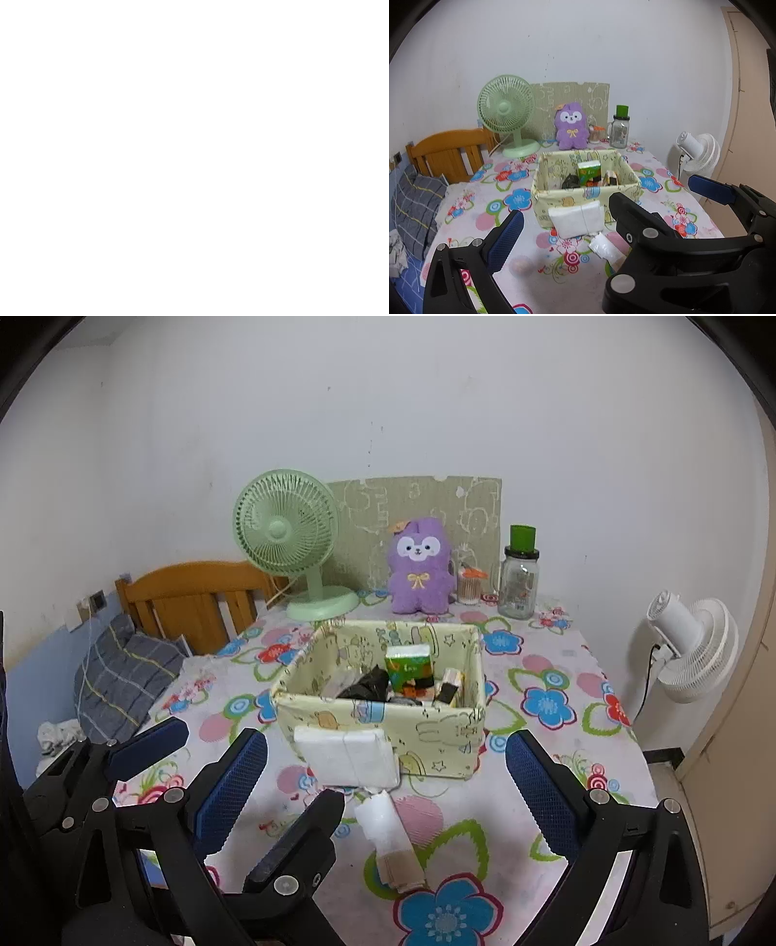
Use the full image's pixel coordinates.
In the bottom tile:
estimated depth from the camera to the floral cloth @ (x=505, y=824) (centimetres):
22.7
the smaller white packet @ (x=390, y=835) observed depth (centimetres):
22.2
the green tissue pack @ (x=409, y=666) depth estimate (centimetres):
34.4
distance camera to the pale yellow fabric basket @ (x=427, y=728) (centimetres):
24.3
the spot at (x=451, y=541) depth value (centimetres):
66.5
